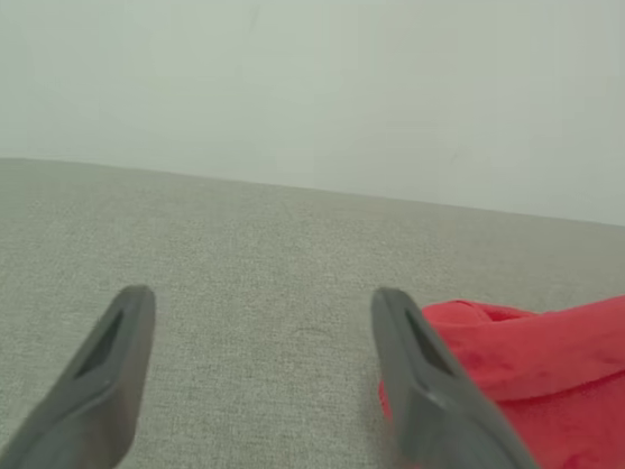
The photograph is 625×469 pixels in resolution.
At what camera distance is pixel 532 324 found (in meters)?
0.230

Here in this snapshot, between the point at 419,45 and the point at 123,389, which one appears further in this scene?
the point at 419,45

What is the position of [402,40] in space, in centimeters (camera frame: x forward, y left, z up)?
(66.1, -10.0, 21.9)

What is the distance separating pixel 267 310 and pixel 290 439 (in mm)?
91

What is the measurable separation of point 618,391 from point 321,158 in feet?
1.649

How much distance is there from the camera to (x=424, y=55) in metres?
0.671

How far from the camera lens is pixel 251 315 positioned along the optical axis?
0.305 m

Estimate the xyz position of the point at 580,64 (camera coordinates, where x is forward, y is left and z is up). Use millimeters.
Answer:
(692, -310, 196)

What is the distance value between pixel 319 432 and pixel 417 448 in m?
0.169

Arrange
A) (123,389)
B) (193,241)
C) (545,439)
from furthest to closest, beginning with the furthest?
1. (193,241)
2. (545,439)
3. (123,389)

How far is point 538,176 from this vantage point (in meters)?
0.744

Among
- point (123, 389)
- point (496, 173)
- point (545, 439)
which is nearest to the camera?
point (123, 389)

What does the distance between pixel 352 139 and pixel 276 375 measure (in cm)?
47.7

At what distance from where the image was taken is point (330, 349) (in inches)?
11.47

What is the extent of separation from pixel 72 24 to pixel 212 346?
0.503 meters

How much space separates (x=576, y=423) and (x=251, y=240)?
22.8 cm

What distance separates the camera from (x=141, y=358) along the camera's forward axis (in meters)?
0.091

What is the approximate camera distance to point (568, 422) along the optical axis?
23.8 cm

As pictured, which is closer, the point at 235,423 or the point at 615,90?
the point at 235,423

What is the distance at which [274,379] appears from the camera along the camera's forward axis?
26.6 centimetres

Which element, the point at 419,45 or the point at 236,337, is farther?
the point at 419,45

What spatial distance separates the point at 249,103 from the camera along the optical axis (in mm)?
672

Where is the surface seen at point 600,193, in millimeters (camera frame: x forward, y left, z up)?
(761, -373, 51)
